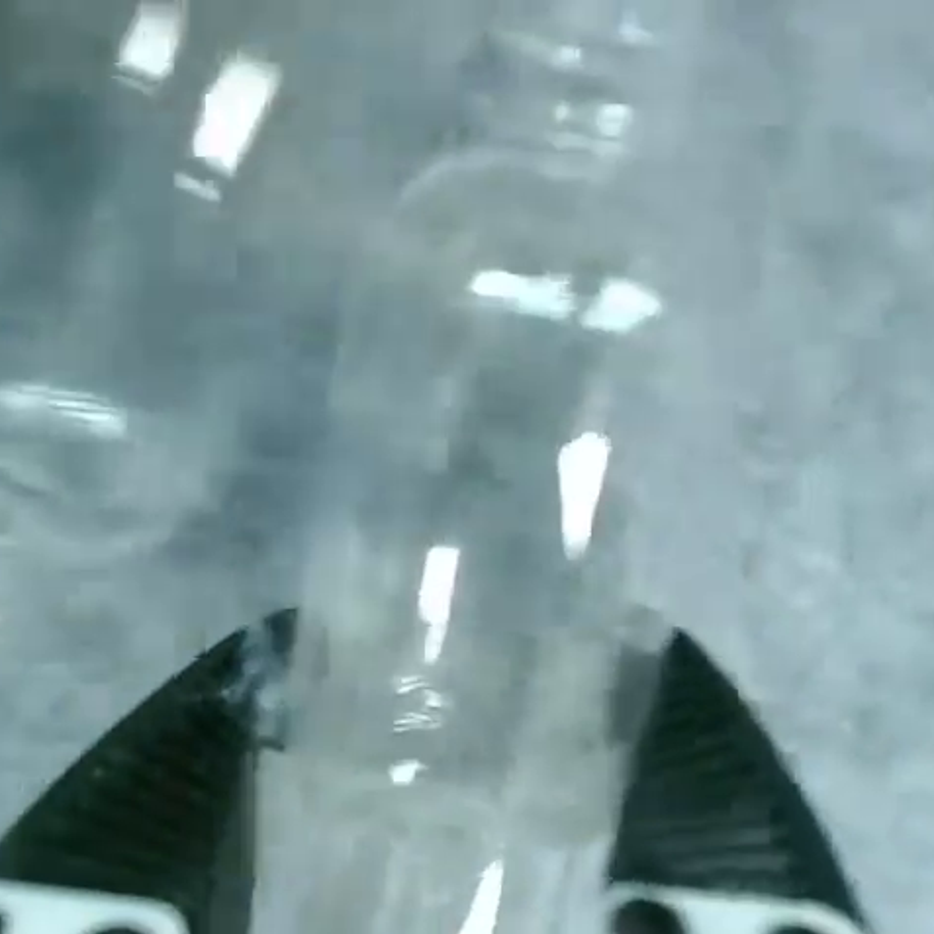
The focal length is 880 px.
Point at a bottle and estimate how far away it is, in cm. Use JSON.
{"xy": [468, 607], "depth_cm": 12.2}
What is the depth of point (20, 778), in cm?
14.0
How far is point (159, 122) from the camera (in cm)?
10.6
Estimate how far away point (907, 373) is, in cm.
11.4
